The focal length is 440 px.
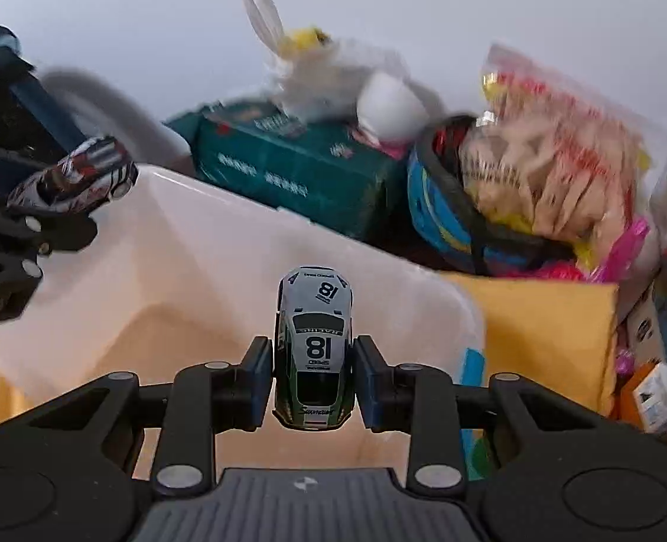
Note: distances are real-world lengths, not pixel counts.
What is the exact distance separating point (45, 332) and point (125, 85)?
2.411 ft

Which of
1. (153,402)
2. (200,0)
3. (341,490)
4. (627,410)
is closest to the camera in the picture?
(341,490)

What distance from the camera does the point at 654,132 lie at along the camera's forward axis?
45.3 cm

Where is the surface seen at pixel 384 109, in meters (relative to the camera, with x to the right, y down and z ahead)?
(0.063, -0.193, 0.505)

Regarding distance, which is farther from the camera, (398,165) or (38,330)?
(398,165)

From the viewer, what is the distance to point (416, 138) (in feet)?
1.627

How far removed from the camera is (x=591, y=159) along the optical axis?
15.47 inches

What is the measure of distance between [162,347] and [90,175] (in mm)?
211

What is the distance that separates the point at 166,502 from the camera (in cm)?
5.1

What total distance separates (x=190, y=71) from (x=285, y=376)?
743 mm

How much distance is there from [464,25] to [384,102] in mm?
163

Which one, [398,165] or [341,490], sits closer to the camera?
[341,490]

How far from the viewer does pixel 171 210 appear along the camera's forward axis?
29.9 centimetres

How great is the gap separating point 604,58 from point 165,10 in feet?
2.342

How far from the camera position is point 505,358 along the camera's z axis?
34.8cm

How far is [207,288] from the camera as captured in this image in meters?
0.333

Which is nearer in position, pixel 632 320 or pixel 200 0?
pixel 632 320

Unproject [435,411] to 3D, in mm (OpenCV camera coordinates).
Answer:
(19, 27, 80)

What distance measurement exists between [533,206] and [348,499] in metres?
0.423

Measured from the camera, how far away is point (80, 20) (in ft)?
2.400

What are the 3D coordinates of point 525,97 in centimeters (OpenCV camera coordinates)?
(23.2, -20.3, 46.3)

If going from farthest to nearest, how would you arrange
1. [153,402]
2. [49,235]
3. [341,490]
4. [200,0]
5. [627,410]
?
[200,0], [627,410], [49,235], [153,402], [341,490]

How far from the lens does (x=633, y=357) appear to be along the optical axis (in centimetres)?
35.2
